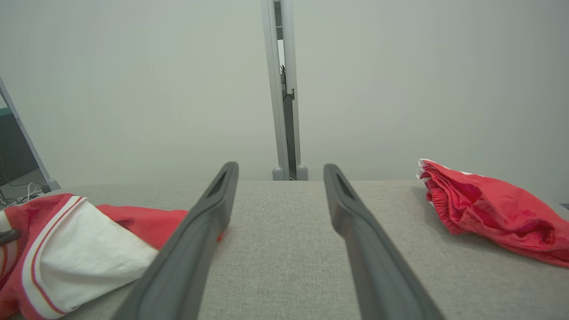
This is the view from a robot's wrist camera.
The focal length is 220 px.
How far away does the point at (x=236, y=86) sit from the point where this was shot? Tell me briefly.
I'd estimate 26.4 inches.
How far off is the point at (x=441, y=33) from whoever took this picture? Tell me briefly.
I'd estimate 21.9 inches.
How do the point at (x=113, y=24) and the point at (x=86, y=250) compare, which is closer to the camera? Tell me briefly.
The nearer one is the point at (x=86, y=250).
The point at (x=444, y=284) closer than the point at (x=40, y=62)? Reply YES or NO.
YES
